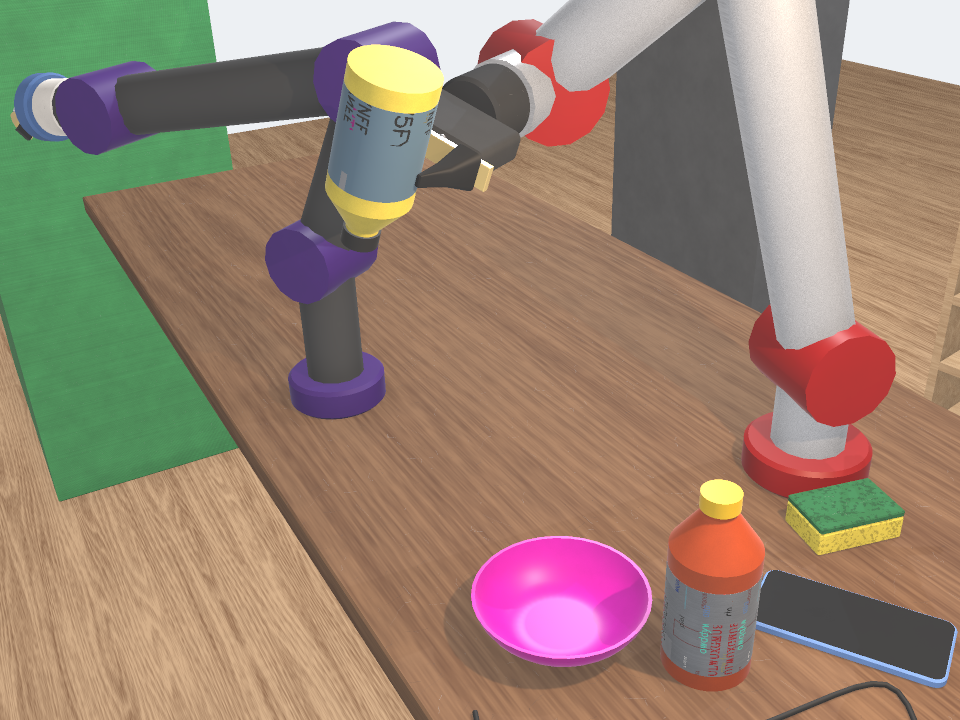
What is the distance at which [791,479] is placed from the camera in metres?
0.954

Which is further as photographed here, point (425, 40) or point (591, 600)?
point (425, 40)

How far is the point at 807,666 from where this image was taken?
2.558ft

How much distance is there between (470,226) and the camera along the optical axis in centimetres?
163.9

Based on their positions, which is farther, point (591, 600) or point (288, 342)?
point (288, 342)

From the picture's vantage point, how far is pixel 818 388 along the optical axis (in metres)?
0.902

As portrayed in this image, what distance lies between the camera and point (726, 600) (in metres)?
0.718

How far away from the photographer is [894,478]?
0.992m

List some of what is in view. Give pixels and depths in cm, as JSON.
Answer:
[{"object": "phone", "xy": [857, 628], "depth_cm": 80.2}]

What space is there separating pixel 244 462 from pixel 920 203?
2794 mm

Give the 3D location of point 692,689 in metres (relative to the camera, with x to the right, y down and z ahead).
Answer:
(0.161, 0.249, 0.763)

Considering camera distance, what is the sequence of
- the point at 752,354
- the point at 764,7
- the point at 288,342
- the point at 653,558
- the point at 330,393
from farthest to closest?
the point at 288,342 > the point at 330,393 > the point at 752,354 > the point at 653,558 > the point at 764,7

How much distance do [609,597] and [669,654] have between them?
85mm

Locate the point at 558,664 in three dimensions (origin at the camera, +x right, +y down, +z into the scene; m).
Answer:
(0.059, 0.228, 0.753)

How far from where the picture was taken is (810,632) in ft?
2.625

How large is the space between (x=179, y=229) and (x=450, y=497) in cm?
89.8

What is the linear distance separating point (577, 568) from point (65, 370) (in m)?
1.661

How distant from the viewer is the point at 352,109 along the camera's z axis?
2.260ft
